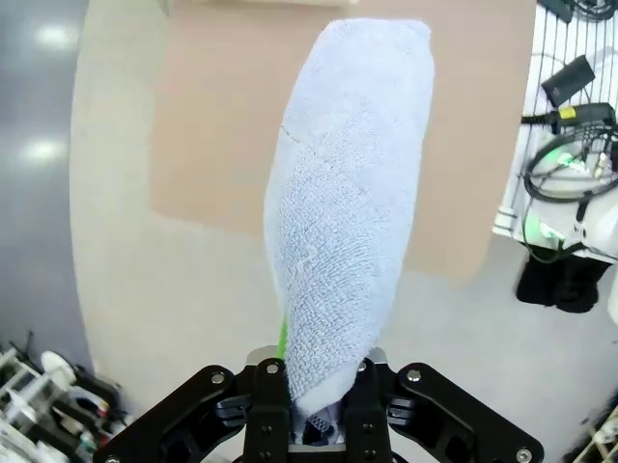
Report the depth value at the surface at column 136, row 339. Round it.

Roughly 72 in.

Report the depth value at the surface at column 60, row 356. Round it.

Roughly 80 in.

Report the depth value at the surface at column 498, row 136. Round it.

Roughly 19 in.

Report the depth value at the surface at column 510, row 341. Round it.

Roughly 62 in.

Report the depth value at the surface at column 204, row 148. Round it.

Roughly 21 in.

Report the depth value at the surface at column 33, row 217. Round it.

Roughly 66 in.

